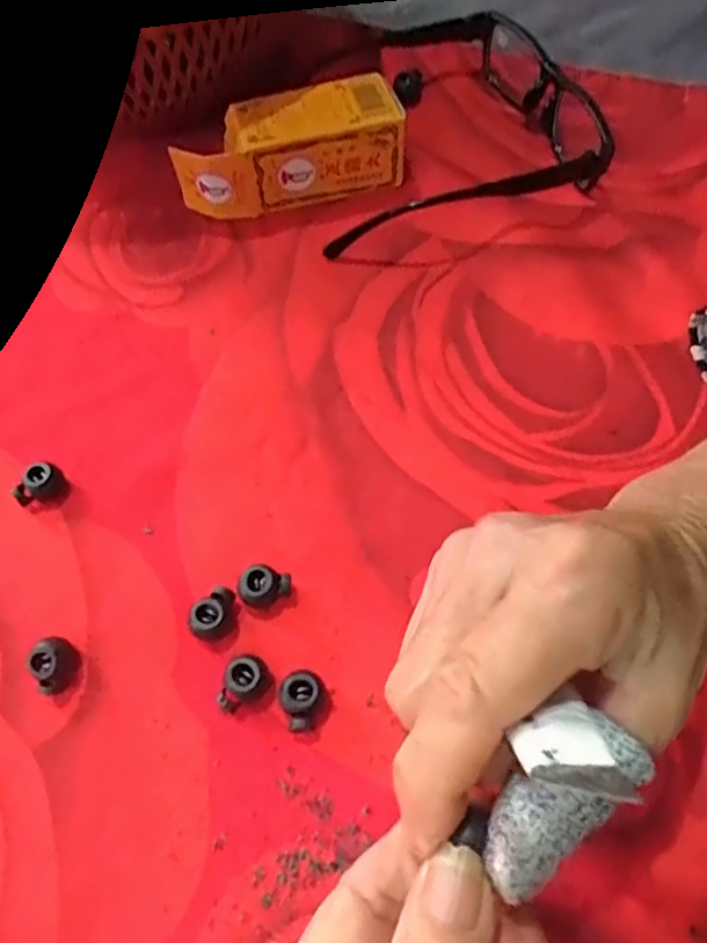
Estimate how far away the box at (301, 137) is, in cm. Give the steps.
Edge pixels: (175, 173), (406, 120)
Actual size ≈ 11.9 cm
Size in pixels = √((406 − 175)² + (173 − 120)²) = 237 px
Focal length ≈ 680 px
Depth = focal length × actual size / size in pixels = 680 × 11.9 / 237 = 34.1 cm
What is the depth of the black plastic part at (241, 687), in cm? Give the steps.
Edge pixels: (234, 657), (234, 711)
Actual size ≈ 1.9 cm
Size in pixels = 711 − 657 = 54 px
Depth = focal length × actual size / size in pixels = 680 × 1.9 / 54 = 23.9 cm
